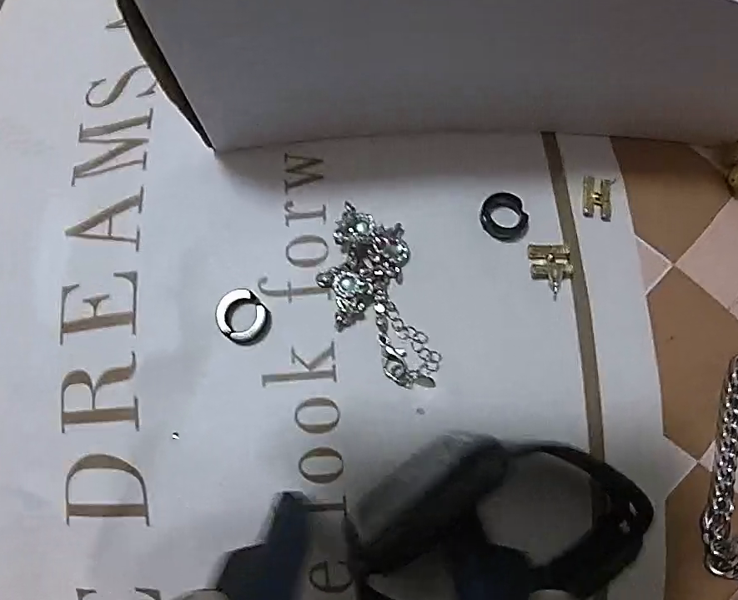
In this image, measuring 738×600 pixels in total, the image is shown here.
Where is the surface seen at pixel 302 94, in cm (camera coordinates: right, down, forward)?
(-1.7, -5.4, 12.5)

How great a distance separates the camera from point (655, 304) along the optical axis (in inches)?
5.36

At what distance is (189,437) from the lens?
0.417 feet

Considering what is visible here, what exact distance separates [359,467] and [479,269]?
62 millimetres

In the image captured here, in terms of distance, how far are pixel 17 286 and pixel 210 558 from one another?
105 mm

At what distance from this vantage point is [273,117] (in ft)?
0.440

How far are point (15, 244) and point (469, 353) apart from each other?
149mm

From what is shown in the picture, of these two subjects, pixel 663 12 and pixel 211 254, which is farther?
pixel 211 254

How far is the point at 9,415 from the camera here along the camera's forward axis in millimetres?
128

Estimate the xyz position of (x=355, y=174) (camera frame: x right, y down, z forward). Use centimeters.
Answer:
(-0.4, -3.6, 14.5)

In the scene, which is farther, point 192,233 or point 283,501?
point 192,233

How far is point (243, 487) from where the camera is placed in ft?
0.407

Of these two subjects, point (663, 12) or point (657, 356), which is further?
point (657, 356)

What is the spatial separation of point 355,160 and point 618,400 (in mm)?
101

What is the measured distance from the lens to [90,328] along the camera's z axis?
0.134 metres

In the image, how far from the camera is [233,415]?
0.129 metres

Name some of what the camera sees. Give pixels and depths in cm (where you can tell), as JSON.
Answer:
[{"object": "open white box", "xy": [453, 48], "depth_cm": 11.1}, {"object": "black watch", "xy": [502, 522], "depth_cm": 12.2}, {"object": "silver charm bracelet", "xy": [378, 281]}]

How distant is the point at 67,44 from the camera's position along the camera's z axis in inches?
6.39
